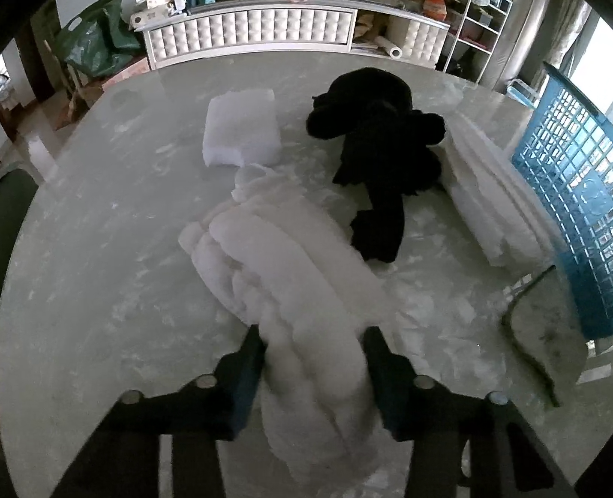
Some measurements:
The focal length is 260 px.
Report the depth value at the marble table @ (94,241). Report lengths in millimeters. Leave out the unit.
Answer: 135
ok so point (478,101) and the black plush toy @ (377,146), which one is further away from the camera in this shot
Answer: point (478,101)
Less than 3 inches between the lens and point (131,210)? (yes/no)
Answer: No
